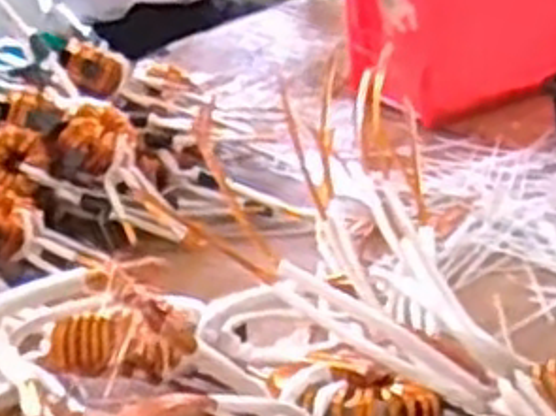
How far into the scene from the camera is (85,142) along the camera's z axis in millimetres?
1072

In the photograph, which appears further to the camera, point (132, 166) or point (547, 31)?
point (547, 31)

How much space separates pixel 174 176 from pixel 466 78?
336 mm

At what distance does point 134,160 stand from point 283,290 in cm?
36.5

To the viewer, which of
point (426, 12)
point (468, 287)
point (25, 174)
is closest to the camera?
point (468, 287)

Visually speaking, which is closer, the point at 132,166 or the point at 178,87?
the point at 132,166

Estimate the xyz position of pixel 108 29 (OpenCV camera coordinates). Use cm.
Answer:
(-25.5, -27.0, 177.2)

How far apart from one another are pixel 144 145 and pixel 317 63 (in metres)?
0.439

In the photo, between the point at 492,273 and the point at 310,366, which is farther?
the point at 492,273

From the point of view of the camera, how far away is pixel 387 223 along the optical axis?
0.805 metres

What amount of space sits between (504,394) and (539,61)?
0.661 meters

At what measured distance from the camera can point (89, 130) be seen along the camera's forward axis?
3.518ft

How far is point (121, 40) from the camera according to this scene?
1.776 metres

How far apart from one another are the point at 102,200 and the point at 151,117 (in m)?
0.117

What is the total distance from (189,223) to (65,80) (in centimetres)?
18.8

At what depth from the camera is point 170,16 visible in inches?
71.15

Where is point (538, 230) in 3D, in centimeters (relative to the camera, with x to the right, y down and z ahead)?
(22.8, 2.0, 100.6)

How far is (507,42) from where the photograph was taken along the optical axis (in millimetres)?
1239

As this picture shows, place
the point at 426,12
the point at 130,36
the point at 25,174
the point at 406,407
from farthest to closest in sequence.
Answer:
the point at 130,36 > the point at 426,12 > the point at 25,174 > the point at 406,407

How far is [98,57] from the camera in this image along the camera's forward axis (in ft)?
3.905

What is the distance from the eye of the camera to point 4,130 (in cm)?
109.4

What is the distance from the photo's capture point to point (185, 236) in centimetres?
107.4

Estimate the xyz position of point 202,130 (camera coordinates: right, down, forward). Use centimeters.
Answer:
(-7.6, -7.8, 118.7)
